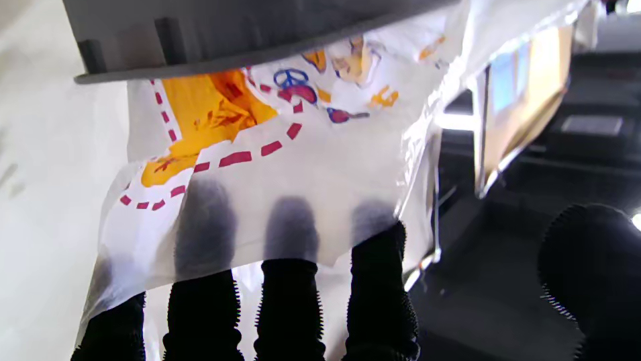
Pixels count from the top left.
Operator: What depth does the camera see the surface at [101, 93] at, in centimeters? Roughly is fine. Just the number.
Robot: 42
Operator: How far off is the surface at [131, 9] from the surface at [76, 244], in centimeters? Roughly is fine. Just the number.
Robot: 34
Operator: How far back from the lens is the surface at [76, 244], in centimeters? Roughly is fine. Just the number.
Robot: 40
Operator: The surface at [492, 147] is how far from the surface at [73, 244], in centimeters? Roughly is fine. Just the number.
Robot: 185
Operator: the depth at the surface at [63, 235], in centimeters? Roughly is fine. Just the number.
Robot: 39
